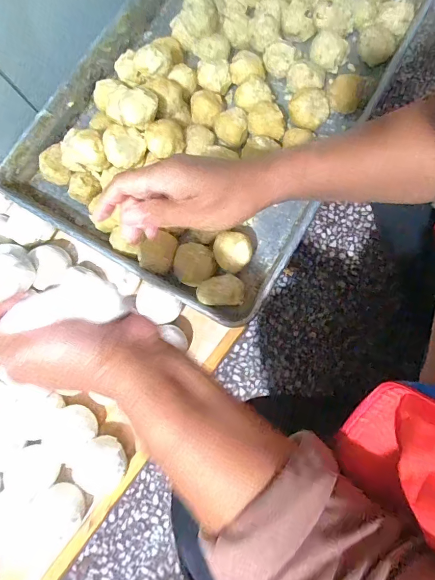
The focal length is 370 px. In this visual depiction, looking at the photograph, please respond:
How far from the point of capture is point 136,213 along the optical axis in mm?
291

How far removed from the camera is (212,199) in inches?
11.04

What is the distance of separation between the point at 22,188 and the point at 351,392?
632 millimetres

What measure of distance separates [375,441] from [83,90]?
57.0 cm

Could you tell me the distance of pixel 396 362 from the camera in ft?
2.23

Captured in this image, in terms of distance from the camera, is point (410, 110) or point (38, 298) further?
point (410, 110)

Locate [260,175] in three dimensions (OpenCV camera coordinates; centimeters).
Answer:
(3.4, -9.0, 28.0)

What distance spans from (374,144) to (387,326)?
490 mm

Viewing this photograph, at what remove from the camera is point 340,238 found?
719 mm

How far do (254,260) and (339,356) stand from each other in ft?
1.09

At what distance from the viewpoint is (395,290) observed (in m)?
0.69

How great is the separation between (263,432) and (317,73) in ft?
1.49

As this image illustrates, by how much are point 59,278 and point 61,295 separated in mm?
254

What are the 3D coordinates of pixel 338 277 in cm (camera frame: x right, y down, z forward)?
(24.0, -2.7, 71.6)

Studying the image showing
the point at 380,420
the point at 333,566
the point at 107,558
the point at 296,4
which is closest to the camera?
the point at 333,566

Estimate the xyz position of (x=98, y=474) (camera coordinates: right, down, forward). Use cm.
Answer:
(-12.9, 20.3, 45.3)

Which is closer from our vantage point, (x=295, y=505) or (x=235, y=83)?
(x=295, y=505)

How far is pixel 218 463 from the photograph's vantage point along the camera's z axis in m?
0.24

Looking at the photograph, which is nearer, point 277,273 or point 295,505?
point 295,505

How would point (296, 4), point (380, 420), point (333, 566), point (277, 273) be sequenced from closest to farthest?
point (333, 566) → point (380, 420) → point (277, 273) → point (296, 4)

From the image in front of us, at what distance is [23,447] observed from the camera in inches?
18.28

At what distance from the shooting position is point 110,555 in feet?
2.24

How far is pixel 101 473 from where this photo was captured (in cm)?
45.4
